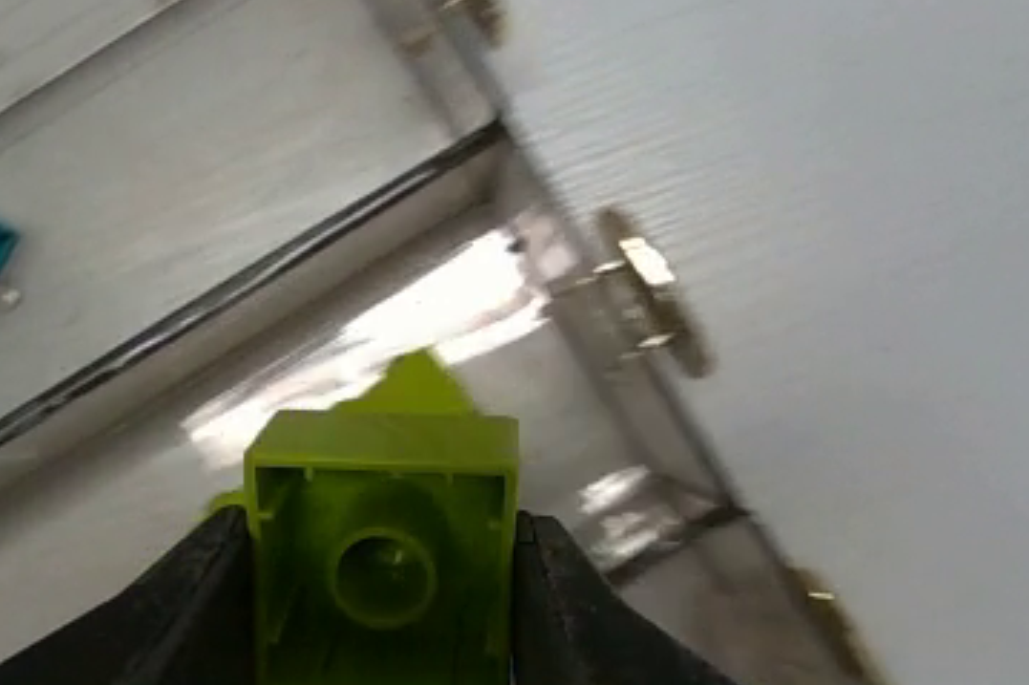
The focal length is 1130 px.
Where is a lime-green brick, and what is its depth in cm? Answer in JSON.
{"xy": [376, 508], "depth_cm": 13.3}
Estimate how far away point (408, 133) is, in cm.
26.1
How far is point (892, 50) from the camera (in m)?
0.259
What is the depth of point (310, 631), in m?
0.139
